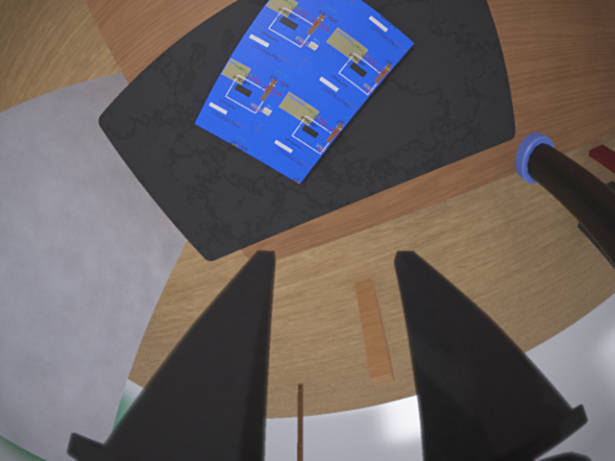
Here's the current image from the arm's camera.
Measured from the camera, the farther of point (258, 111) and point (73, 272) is point (73, 272).
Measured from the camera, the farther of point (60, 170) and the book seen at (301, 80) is point (60, 170).
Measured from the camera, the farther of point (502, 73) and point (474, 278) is point (474, 278).
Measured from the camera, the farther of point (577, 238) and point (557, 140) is point (577, 238).
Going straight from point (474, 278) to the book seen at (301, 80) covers 75.7 in.
